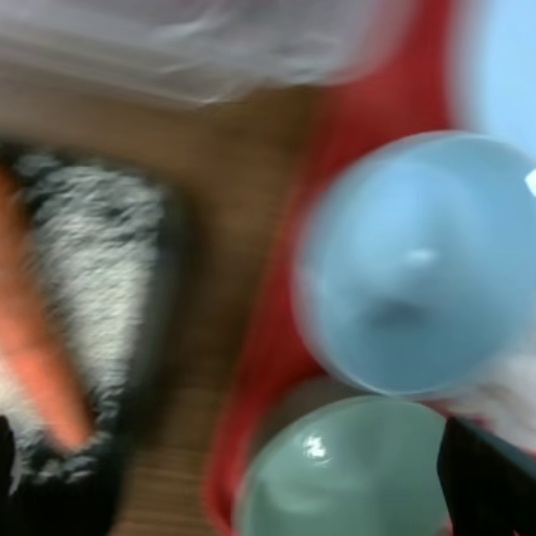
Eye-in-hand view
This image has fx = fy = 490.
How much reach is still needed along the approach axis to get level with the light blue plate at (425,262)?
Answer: 15.9 centimetres
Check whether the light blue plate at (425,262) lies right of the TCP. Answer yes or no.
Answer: yes
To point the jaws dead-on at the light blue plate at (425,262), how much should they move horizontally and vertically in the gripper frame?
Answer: 10.2 centimetres to the right; 3.6 centimetres down
